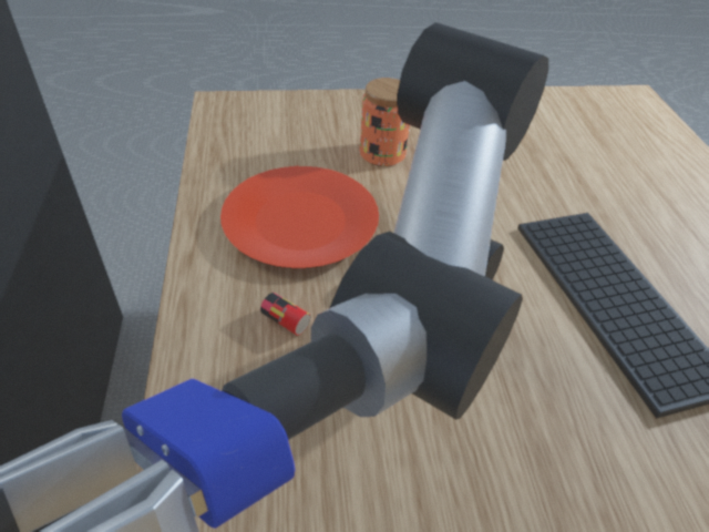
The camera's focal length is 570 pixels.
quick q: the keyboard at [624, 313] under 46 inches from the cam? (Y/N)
Y
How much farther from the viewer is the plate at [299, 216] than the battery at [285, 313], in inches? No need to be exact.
7
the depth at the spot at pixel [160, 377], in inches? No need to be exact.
28
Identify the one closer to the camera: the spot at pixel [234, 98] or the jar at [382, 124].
jar at [382, 124]
